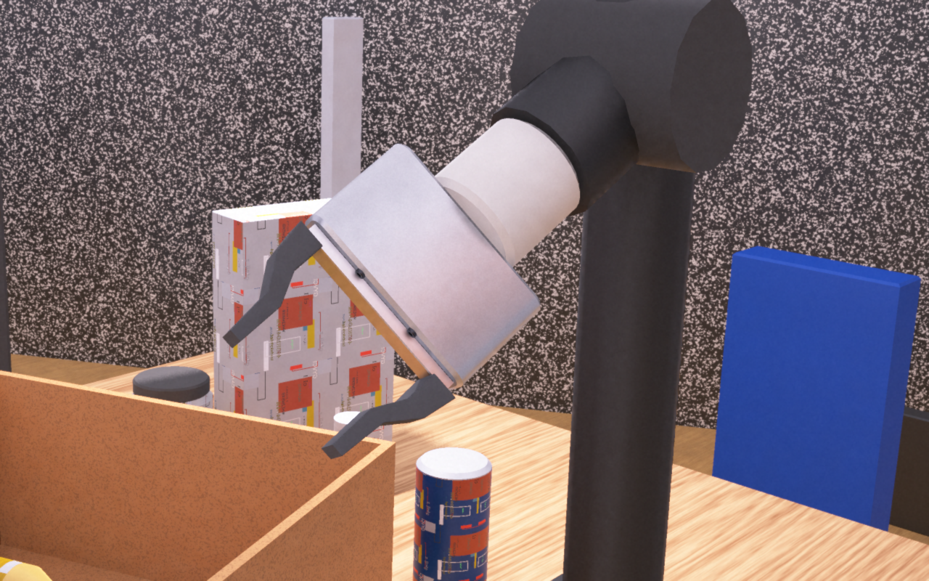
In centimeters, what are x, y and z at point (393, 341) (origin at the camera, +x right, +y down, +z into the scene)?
(-3.1, 2.3, 56.9)

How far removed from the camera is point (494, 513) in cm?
131.2

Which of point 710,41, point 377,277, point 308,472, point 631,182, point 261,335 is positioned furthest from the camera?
point 261,335

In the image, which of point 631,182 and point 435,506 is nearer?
point 631,182

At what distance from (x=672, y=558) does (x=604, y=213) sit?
58.9cm

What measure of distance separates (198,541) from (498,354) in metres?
3.000

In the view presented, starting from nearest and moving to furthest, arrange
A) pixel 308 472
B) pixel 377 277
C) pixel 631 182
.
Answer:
pixel 377 277 → pixel 631 182 → pixel 308 472

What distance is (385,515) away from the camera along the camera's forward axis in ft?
3.371

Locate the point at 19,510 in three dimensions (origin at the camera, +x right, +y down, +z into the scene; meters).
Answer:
(-0.405, 0.201, 1.179)

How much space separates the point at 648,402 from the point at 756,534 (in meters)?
0.589

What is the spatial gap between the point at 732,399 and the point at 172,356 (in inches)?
105.93

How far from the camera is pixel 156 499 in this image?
111.9 centimetres

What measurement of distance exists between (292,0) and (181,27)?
376 millimetres

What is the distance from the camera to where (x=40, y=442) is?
1.152 metres

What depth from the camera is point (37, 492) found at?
116.7cm

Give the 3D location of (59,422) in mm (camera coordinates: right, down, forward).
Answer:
(-356, 116, 1139)

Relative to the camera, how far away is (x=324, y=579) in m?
0.935

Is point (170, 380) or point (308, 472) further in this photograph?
point (170, 380)

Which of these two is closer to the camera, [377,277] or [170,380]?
[377,277]

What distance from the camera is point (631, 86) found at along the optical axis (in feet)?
1.939

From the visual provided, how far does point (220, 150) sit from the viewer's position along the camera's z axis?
4.123 metres

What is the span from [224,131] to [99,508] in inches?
120.98

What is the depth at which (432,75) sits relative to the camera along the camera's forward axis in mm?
3923
